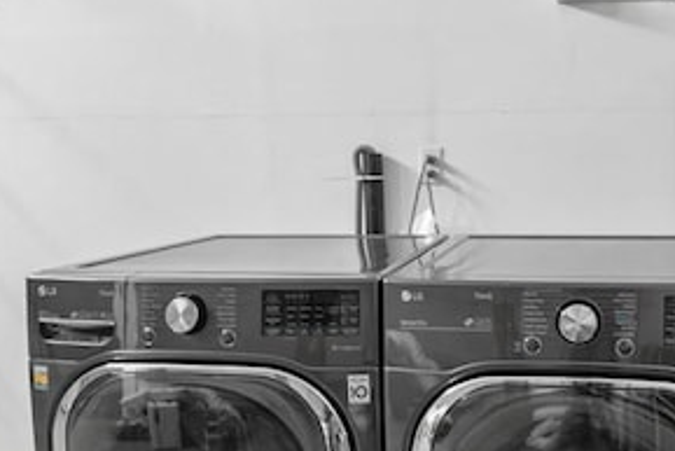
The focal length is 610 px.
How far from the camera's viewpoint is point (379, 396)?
3.33 ft

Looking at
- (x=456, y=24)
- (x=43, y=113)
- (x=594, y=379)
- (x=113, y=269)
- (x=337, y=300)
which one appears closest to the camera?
(x=594, y=379)

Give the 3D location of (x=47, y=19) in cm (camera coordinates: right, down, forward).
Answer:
(-79, -59, 209)

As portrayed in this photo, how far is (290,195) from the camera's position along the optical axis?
187 centimetres

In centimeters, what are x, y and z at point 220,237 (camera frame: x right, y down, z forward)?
(-30, 4, 188)

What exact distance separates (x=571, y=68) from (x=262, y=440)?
1.17 metres

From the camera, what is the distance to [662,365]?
0.84 metres

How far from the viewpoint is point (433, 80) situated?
1.69 meters

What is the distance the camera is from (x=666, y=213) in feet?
4.90

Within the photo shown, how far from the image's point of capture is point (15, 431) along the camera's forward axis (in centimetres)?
229

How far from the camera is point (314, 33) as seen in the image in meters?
1.80

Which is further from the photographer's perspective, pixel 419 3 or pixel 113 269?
pixel 419 3

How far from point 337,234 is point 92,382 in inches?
31.4

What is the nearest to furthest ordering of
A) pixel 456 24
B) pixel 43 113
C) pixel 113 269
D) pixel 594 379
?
pixel 594 379
pixel 113 269
pixel 456 24
pixel 43 113

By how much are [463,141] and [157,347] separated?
37.2 inches

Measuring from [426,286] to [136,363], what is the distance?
522 mm

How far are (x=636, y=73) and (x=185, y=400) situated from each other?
1298 mm

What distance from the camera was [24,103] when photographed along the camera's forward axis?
2.15 m

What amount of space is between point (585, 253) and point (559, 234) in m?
0.35

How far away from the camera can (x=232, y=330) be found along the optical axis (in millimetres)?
1098

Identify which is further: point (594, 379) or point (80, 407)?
point (80, 407)

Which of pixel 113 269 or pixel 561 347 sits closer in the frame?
pixel 561 347

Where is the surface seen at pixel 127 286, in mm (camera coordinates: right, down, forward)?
(-336, 108, 1164)
